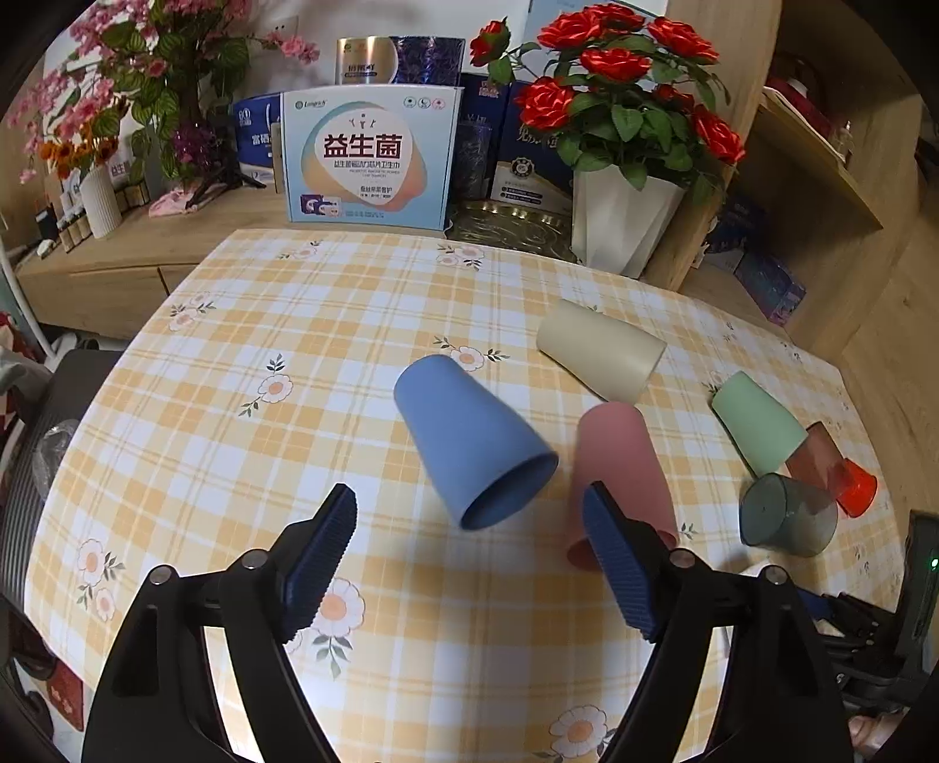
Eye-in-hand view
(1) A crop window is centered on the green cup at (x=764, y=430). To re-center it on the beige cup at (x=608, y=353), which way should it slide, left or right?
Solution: Left
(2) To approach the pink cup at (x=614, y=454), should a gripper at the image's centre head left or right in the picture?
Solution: Right
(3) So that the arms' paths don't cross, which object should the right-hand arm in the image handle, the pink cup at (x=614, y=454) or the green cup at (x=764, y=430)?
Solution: The green cup
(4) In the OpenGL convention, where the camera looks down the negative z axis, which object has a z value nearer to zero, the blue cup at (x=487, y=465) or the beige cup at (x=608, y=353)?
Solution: The blue cup
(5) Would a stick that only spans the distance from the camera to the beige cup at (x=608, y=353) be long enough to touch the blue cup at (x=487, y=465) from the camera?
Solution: Yes
